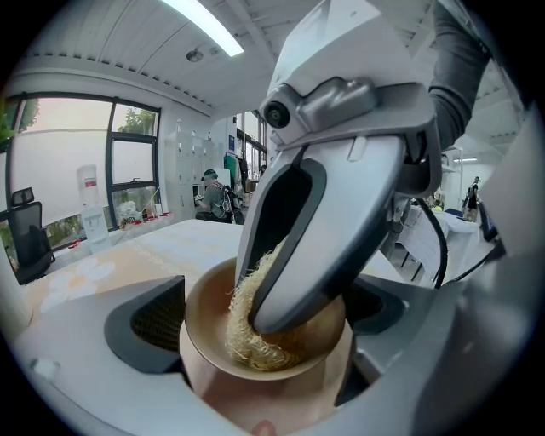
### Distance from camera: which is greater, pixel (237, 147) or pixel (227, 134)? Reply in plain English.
Pixel (237, 147) is farther.

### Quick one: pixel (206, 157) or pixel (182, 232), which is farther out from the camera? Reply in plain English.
That would be pixel (206, 157).

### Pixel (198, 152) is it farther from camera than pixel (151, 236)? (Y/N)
Y.

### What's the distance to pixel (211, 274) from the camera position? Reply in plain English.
It's 0.11 m away.

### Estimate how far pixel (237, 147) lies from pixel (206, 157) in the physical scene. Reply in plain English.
Roughly 1.98 m in a straight line.

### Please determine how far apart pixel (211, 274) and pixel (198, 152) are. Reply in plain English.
Looks like 2.62 m.

